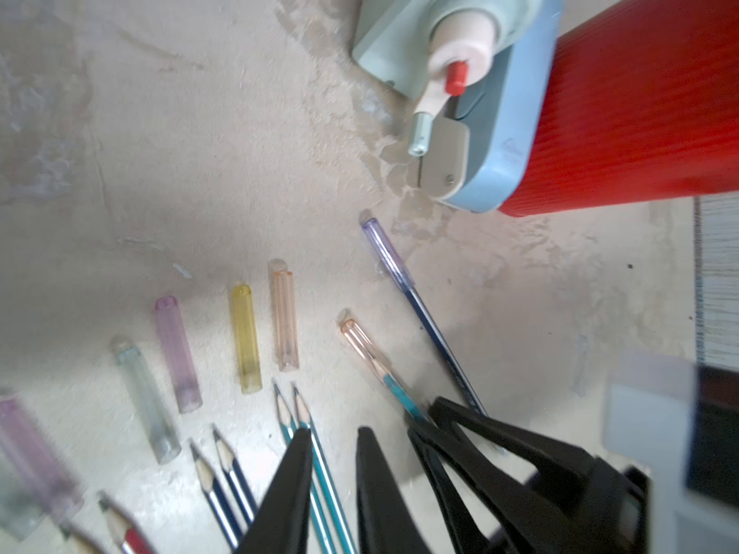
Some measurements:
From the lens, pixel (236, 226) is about 6 in away.
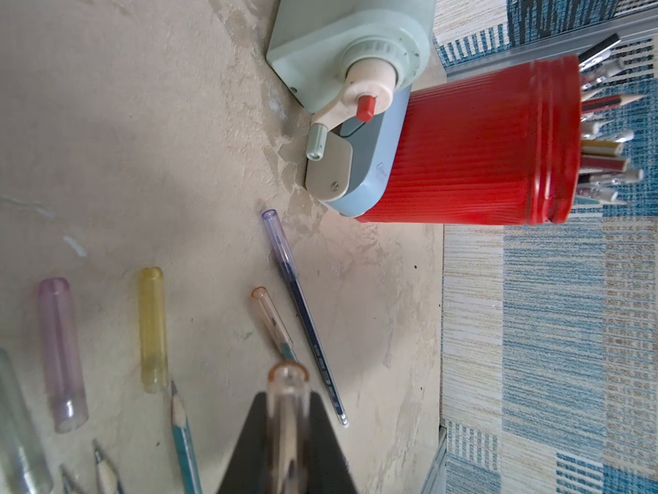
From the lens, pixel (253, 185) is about 7 in away.
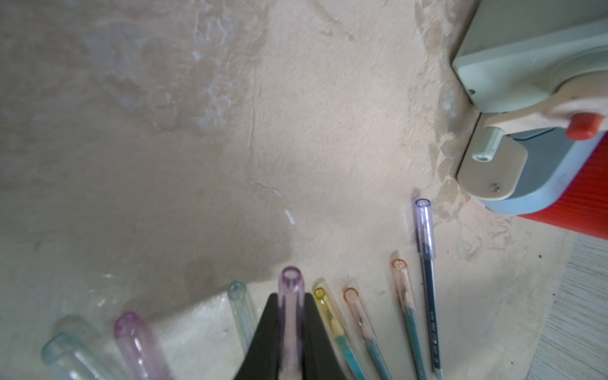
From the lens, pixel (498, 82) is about 5 in away.
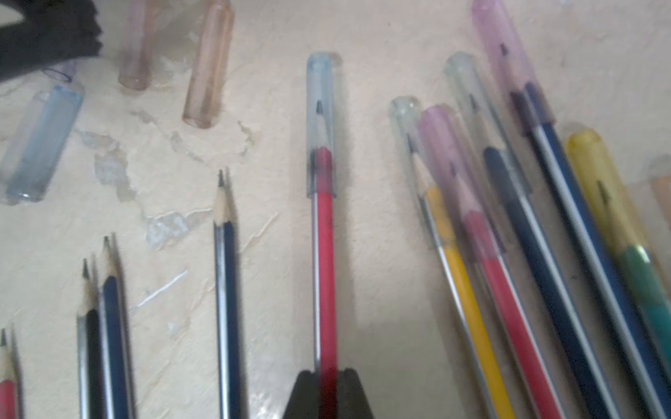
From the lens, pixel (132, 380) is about 5 in away.
